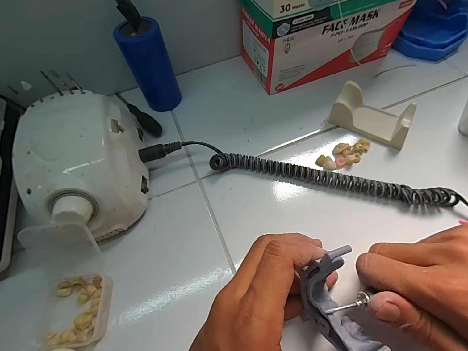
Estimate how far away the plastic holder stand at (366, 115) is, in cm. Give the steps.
Endpoints: (336, 99), (409, 128)
Real size ≈ 9.5 cm
Apparent size = sqrt((409 - 336)^2 + (128 - 99)^2) = 79 px
Focal length ≈ 230 px
Distance = focal length * real size / apparent size = 230 * 9.5 / 79 = 27.7 cm
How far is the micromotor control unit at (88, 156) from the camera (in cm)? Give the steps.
Endpoints: (97, 93), (97, 241)
Real size ≈ 15.4 cm
Apparent size = 241 - 93 = 148 px
Distance = focal length * real size / apparent size = 230 * 15.4 / 148 = 23.9 cm
